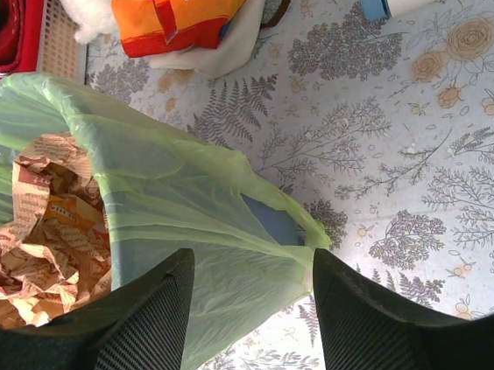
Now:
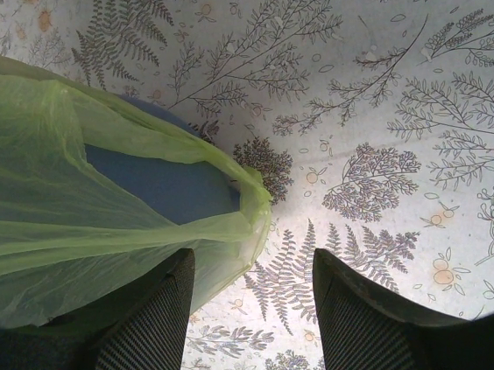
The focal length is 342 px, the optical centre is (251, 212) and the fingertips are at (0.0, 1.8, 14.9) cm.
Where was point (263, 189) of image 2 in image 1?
[325, 235]
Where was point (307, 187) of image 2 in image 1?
[358, 239]
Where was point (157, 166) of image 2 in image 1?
[259, 207]
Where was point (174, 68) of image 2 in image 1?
[264, 145]
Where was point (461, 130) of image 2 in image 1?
[476, 206]
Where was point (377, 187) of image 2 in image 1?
[412, 243]
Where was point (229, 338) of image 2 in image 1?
[280, 362]
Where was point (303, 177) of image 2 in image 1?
[355, 231]
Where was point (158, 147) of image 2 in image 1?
[265, 195]
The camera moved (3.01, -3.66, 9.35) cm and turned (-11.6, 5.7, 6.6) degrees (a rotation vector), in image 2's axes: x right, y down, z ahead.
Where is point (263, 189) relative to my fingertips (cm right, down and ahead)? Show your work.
Match in image 1: (325, 235)
Lens distortion: small
With the camera's turn undone = (325, 235) rotated by (11.6, -5.7, -6.6) degrees = (289, 159)
Disparity in y = 159 - 189 = -30 px
Pixels from centre = 159 - 212 = -53 px
Depth = (focal length * move down - pixels from centre * move ahead) / disparity = (342 * (-3.66) - (-53) * 9.35) / (-30) = (-1251.72 - (-495.55)) / (-30) = -756.17 / (-30) = 25.2 cm
Right of the camera = (x - centre x) * depth / focal length = (263 - 251) * 25.2 / 342 = 0.9 cm
Down from the camera = (y - centre y) * depth / focal length = (189 - 212) * 25.2 / 342 = -1.7 cm
Offset = (right, down, depth) - fingertips = (0.9, -1.7, 25.2) - (0.0, 1.8, 14.9) = (0.9, -3.5, 10.3) cm
Would closing now pinch that exact spot? no
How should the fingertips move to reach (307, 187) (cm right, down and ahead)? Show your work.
Match in image 1: (358, 239)
Lens distortion: small
With the camera's turn undone = (358, 239) rotated by (11.6, -5.7, -6.6) degrees = (321, 159)
Disparity in y = 159 - 187 = -28 px
Pixels from centre = 159 - 212 = -53 px
Depth = (focal length * move down - pixels from centre * move ahead) / disparity = (342 * (-3.66) - (-53) * 9.35) / (-28) = (-1251.72 - (-495.55)) / (-28) = -756.17 / (-28) = 27.0 cm
Right of the camera = (x - centre x) * depth / focal length = (307 - 251) * 27.0 / 342 = 4.4 cm
Down from the camera = (y - centre y) * depth / focal length = (187 - 212) * 27.0 / 342 = -2.0 cm
Offset = (right, down, depth) - fingertips = (4.4, -2.0, 27.0) - (0.0, 1.8, 14.9) = (4.4, -3.8, 12.1) cm
Would closing now pinch that exact spot? no
